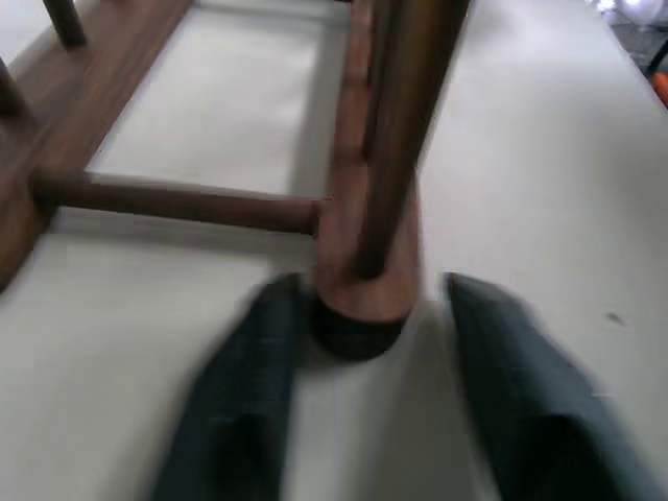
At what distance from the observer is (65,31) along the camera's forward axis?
0.15 metres

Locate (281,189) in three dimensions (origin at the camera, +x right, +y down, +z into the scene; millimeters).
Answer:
(-16, -19, 127)

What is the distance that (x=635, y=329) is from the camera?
0.347 feet

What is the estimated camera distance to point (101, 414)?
8.3 centimetres

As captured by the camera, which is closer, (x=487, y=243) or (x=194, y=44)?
(x=487, y=243)

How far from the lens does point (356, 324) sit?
0.09 metres

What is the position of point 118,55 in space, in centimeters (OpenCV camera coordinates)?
(-8.2, -7.5, 15.5)

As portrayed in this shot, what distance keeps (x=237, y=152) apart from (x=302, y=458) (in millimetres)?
97

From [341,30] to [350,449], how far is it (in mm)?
188

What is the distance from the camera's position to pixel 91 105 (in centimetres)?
14.2

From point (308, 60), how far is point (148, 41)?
0.07 m

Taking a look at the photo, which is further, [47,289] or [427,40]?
[47,289]

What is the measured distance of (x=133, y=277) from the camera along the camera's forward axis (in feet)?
0.34

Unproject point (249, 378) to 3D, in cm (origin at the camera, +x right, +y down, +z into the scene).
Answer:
(-1.5, 2.2, 7.1)

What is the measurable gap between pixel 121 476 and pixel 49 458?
0.01 meters

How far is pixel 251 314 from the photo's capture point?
88 mm

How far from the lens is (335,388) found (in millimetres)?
90

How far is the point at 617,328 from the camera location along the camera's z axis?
0.10 m

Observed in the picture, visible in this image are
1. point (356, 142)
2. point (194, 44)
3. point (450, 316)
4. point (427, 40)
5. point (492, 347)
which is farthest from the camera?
point (194, 44)

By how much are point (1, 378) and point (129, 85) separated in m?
0.11

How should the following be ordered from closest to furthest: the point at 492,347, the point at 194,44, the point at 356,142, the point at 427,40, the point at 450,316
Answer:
the point at 427,40 < the point at 492,347 < the point at 450,316 < the point at 356,142 < the point at 194,44

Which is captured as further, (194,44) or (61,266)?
(194,44)

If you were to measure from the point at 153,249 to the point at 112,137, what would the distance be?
56 mm
